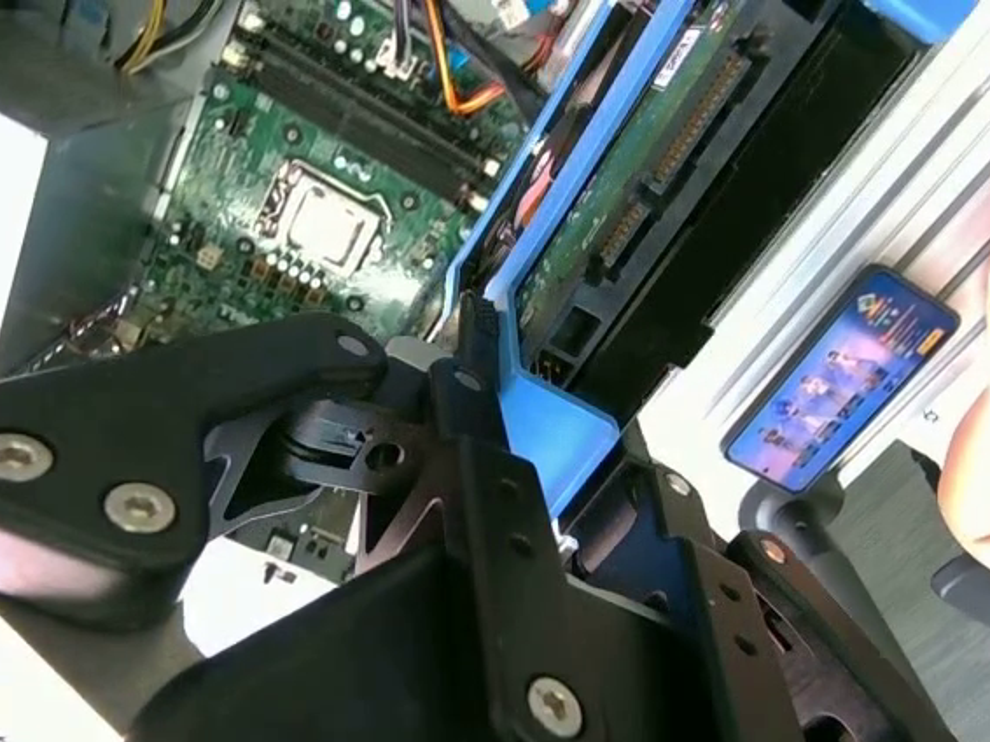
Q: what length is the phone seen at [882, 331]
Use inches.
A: 6.4 in
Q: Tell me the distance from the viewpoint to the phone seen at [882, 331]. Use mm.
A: 458 mm
